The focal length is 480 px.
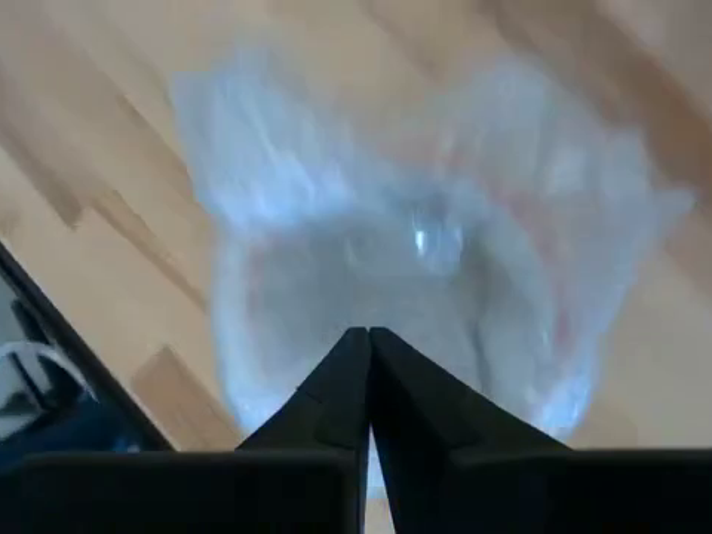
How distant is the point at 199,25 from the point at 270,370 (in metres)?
0.182

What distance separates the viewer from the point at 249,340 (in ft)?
0.864

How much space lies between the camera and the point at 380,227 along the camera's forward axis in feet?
0.754

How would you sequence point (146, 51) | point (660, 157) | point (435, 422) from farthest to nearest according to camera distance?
point (146, 51)
point (660, 157)
point (435, 422)

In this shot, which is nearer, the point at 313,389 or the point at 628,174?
the point at 313,389

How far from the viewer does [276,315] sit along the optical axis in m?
0.255

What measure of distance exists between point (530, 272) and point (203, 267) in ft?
0.549

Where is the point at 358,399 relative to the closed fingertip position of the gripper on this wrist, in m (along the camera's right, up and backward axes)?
(-0.003, 0.000, 0.040)

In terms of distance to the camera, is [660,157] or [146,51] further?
[146,51]

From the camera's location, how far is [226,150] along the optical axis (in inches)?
9.62

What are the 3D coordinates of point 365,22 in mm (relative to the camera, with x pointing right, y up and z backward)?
(4, 108, -213)

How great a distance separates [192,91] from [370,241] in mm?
121

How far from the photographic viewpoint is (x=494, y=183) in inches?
8.34

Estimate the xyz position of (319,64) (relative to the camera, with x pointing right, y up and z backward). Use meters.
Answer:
(-0.017, 0.094, -0.222)

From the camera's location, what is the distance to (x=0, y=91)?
0.279m

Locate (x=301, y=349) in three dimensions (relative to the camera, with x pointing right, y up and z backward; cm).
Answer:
(-2.9, -4.4, -25.5)

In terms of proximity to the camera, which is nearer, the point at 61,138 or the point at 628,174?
the point at 628,174

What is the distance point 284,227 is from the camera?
0.244 metres

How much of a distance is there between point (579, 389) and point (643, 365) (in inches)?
1.07

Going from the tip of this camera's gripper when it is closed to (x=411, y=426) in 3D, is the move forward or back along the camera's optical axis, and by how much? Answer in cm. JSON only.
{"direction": "back", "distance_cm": 3.8}

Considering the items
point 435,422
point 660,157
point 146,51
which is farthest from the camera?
point 146,51

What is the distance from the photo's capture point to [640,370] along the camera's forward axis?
8.30 inches

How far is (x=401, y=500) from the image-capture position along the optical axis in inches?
3.11

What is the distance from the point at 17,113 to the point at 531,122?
0.957ft

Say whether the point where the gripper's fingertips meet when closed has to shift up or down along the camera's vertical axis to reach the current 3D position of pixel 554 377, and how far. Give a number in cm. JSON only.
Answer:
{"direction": "down", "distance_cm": 3.1}

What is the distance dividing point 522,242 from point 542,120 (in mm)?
51

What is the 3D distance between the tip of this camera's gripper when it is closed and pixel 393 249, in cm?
12.5
